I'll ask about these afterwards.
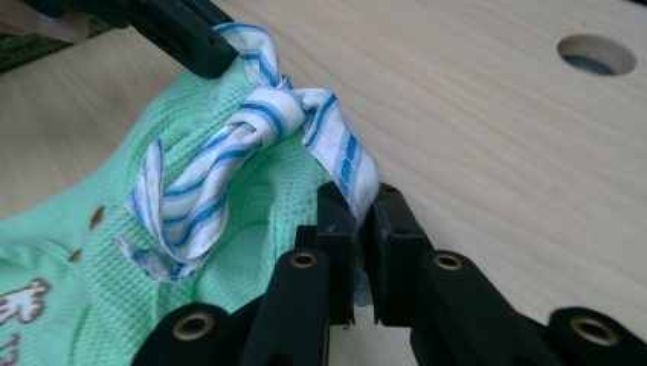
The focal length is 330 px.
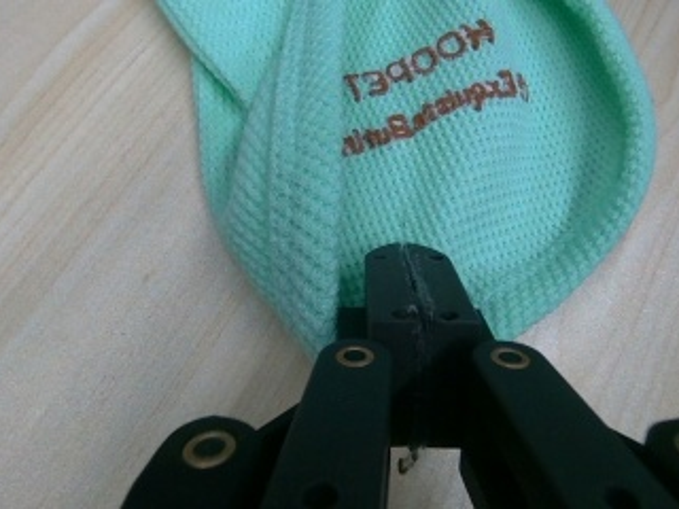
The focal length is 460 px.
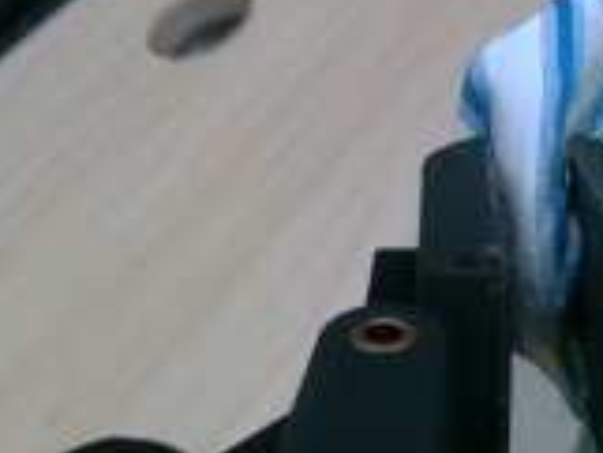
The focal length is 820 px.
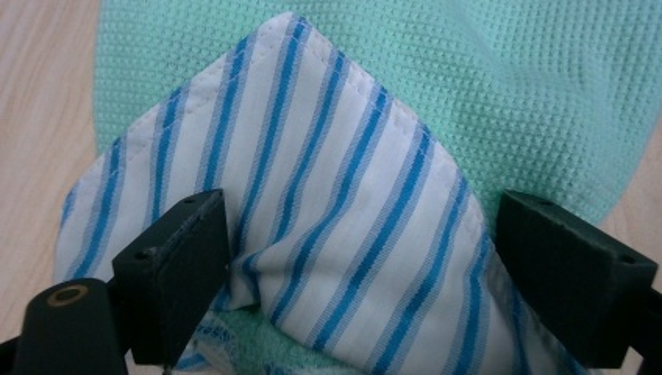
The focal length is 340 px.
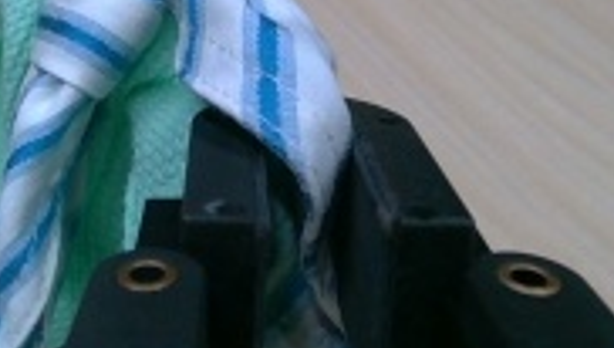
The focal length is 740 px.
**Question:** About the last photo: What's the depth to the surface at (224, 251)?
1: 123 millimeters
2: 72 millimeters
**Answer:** 2

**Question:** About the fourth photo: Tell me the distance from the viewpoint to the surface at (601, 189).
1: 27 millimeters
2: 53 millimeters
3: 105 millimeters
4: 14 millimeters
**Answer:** 3

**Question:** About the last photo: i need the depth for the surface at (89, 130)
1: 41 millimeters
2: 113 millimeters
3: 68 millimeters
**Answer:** 2

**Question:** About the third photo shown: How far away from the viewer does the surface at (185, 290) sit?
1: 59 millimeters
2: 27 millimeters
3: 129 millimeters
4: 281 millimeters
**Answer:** 4

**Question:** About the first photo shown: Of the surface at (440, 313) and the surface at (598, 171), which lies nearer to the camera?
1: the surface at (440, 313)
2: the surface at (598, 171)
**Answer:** 1

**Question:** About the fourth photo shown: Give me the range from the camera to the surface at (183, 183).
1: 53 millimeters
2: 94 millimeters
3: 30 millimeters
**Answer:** 2

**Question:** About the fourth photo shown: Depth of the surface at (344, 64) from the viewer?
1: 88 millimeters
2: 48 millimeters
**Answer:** 1

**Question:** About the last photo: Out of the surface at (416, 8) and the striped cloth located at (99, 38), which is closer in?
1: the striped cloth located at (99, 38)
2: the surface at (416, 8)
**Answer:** 1

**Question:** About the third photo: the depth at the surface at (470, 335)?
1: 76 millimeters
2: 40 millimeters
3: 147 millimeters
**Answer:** 1

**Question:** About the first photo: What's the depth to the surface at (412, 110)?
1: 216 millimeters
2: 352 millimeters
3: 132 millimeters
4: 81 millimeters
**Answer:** 1

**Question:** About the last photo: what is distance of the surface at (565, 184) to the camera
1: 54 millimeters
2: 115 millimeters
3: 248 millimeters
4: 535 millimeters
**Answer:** 3

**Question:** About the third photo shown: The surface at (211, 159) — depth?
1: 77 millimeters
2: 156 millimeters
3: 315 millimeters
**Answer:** 3

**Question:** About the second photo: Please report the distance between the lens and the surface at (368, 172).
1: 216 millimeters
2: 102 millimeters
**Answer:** 2

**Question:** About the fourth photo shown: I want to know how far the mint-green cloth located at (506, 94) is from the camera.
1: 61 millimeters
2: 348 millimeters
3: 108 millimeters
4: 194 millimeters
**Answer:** 3

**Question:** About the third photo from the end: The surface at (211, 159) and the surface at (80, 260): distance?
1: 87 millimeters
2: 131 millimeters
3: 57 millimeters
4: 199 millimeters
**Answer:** 3

